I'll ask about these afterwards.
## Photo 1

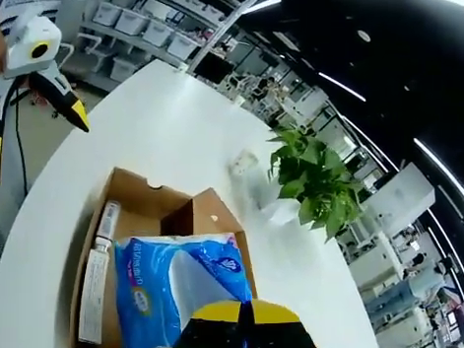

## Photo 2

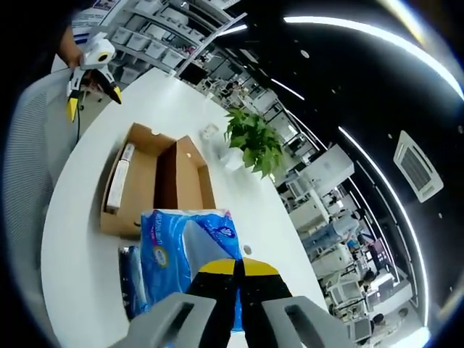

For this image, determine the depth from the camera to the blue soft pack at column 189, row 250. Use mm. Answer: approximately 113 millimetres
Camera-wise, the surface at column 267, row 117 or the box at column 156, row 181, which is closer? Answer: the box at column 156, row 181
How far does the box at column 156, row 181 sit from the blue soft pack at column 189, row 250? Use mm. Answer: approximately 344 millimetres
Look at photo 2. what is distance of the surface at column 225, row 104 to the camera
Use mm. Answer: approximately 4974 millimetres
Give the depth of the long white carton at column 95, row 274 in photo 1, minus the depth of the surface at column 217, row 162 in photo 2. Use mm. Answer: -559 millimetres
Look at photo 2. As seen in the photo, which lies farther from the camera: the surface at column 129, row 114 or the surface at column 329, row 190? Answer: the surface at column 329, row 190
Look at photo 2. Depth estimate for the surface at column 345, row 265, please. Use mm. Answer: approximately 2094 millimetres
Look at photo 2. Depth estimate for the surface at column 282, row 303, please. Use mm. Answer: approximately 52 millimetres
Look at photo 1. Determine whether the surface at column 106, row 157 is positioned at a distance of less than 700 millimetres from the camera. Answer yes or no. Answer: yes
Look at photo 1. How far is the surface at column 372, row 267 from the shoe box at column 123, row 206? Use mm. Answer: approximately 3192 millimetres
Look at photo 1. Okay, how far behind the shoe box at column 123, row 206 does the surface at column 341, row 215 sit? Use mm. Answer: approximately 194 millimetres
